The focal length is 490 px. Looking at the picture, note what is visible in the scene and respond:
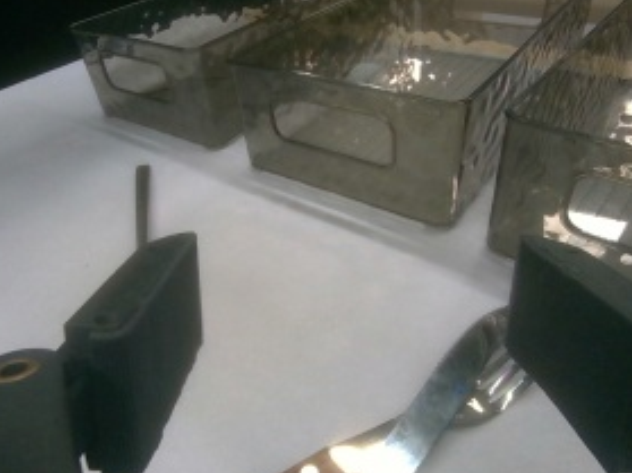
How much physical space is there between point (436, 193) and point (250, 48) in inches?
5.94

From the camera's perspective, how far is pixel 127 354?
0.066 meters

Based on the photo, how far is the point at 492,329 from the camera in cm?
21.0

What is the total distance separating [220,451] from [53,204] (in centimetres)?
22.7

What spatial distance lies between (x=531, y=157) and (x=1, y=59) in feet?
2.019

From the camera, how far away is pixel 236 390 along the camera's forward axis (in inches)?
8.19

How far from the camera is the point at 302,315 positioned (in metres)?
0.237

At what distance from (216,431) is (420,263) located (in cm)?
12.9

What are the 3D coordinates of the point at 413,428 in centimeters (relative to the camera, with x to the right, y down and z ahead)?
(3.5, 7.0, 17.9)

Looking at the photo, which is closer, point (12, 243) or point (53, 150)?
point (12, 243)

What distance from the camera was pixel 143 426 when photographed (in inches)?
2.80

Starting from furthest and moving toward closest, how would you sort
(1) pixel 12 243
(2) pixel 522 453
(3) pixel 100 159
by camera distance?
(3) pixel 100 159
(1) pixel 12 243
(2) pixel 522 453

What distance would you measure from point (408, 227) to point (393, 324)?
71mm

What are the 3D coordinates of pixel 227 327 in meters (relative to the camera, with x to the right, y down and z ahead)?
(-0.042, 0.043, 0.235)

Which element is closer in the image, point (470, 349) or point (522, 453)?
point (522, 453)

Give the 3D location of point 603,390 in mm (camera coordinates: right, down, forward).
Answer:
(43, 23, 75)

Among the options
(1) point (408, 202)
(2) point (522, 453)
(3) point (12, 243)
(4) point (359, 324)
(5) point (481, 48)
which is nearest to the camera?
(2) point (522, 453)

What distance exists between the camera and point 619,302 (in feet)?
0.241

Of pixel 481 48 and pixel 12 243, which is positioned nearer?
pixel 12 243

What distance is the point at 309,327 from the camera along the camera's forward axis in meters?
0.231

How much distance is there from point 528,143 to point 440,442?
0.414 ft

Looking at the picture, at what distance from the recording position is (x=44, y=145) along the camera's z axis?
399mm

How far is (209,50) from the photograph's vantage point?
1.069 feet
